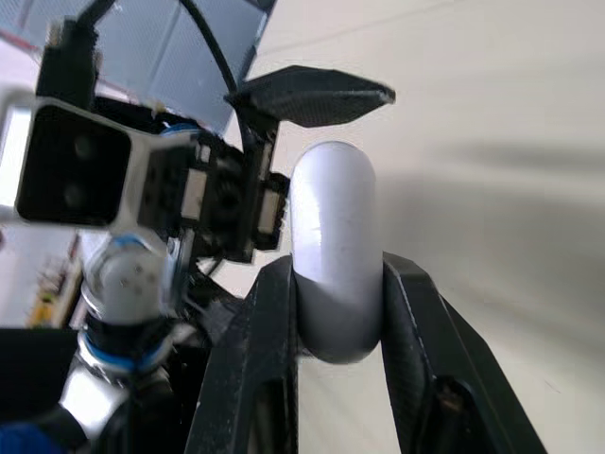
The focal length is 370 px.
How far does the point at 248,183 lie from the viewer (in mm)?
180

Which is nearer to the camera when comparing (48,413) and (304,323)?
(304,323)

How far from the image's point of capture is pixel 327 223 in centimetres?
8.0

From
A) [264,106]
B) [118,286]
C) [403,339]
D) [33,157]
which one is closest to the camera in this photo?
[403,339]

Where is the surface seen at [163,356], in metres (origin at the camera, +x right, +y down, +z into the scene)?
(-0.120, 0.109, 0.311)

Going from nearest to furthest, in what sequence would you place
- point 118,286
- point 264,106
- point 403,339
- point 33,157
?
point 403,339 → point 33,157 → point 264,106 → point 118,286

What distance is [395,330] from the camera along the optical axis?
0.07 metres

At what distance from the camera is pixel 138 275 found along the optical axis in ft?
0.88

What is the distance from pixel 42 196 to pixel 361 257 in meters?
0.12

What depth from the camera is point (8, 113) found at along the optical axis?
0.12 metres

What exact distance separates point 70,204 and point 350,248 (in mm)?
114

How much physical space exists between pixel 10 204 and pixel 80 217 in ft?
0.08

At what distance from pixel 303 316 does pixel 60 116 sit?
0.11 meters

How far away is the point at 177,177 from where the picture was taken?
0.16 m

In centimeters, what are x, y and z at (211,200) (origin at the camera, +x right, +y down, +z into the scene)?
(-4.2, -1.2, 16.7)

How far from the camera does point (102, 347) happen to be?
28.2 cm

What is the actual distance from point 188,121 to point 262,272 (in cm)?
16.9

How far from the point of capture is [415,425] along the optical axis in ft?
0.21

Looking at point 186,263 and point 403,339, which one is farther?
point 186,263

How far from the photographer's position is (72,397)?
28.8cm

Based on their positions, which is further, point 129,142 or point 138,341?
point 138,341

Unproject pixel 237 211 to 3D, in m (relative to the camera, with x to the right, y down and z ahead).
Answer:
(-0.033, -0.008, 0.181)

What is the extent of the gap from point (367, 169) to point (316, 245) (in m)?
0.02
